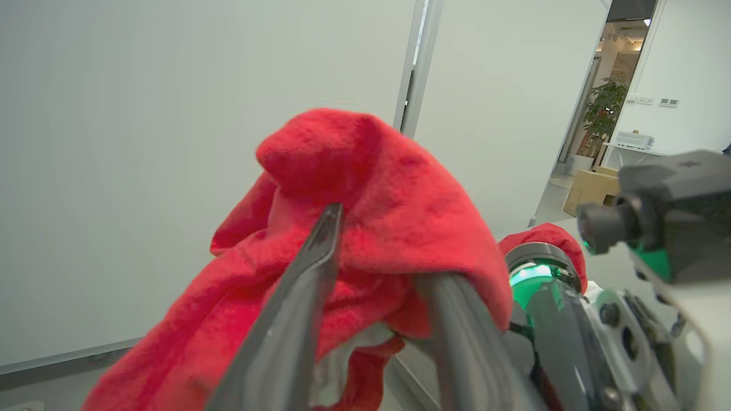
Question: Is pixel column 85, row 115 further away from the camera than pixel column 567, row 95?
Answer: No

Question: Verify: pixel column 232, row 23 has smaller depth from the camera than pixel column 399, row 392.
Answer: Yes

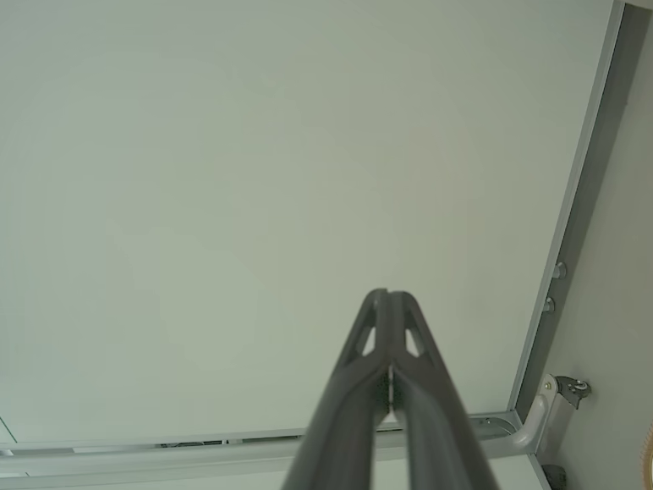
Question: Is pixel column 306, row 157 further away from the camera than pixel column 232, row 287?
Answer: No

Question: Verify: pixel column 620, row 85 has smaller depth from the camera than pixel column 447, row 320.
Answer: Yes

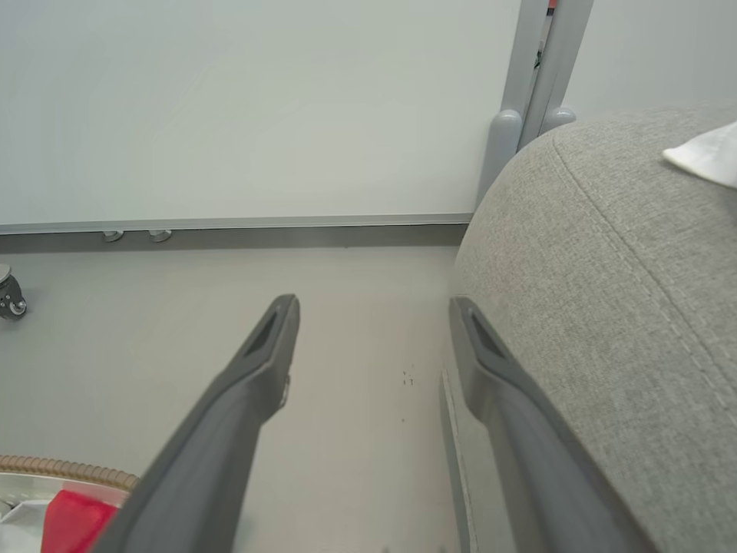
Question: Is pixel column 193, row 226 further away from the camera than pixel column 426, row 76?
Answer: Yes

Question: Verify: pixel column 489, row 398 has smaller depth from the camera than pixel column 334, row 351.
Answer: Yes

